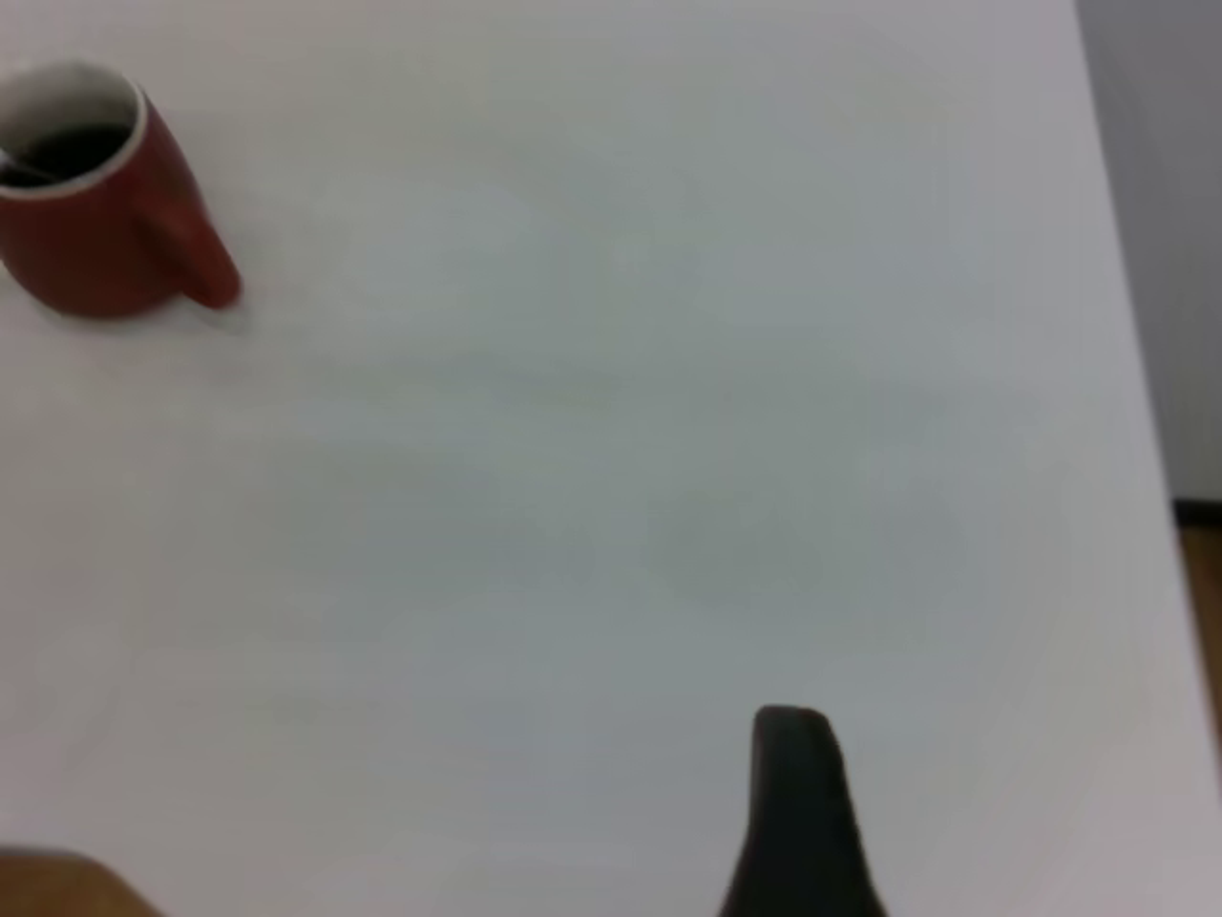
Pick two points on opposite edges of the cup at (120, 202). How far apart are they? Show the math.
Real size ~ 11.2 cm
Edges: (120, 73), (120, 318)
Size in pixels = 318 - 73 = 245 px
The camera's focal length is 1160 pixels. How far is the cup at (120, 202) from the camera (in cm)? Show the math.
Distance = focal length * real size / size in pixels = 1160 * 11.2 / 245 = 53.0 cm
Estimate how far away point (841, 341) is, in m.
0.58
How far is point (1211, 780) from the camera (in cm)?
48.4
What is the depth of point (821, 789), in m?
0.10
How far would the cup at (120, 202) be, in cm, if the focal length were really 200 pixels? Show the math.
Distance = focal length * real size / size in pixels = 200 * 11.2 / 245 = 9.1 cm
